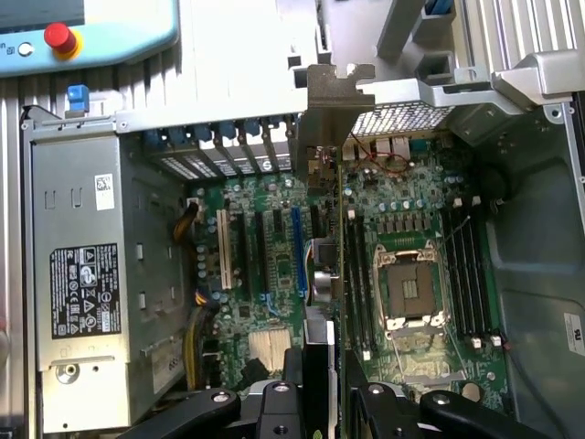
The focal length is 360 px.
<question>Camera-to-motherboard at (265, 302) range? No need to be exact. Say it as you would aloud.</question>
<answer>Thirty-nine centimetres</answer>
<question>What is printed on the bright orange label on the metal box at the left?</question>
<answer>The large label is black, not orange</answer>
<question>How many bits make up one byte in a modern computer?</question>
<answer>Eight bits</answer>
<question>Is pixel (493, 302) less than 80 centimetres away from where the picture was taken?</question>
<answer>Yes</answer>
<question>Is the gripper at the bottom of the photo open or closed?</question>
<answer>It is closed around a thin upright card.</answer>
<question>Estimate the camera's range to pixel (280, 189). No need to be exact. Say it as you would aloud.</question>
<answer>Forty-one centimetres</answer>
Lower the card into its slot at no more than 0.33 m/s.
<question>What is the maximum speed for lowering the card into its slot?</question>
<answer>0.33 m/s</answer>
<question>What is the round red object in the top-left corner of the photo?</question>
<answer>A red push button</answer>
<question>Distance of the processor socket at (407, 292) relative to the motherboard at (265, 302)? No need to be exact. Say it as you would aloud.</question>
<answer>Fifteen centimetres</answer>
